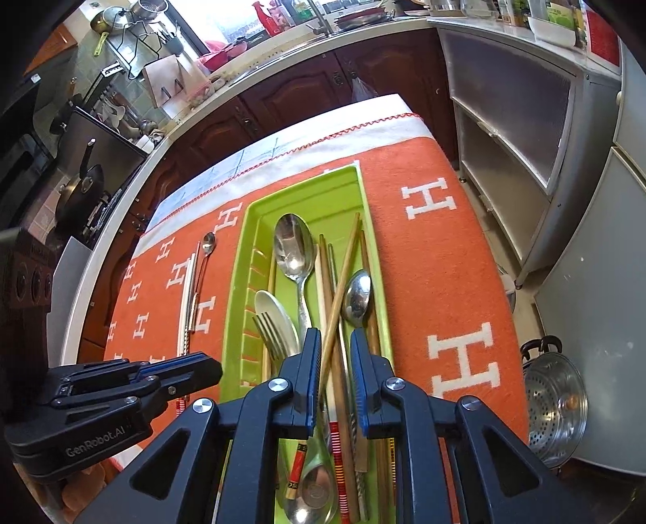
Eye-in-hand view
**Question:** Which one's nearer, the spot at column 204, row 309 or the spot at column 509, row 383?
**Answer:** spot at column 509, row 383

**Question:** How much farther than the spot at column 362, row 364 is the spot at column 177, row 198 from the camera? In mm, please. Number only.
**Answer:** 440

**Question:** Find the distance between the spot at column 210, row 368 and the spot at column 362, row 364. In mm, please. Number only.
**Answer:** 124

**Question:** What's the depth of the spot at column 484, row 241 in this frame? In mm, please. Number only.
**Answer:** 184

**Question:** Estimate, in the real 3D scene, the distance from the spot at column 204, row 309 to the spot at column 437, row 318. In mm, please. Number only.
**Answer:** 258

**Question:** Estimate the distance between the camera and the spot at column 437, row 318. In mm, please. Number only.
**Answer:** 172

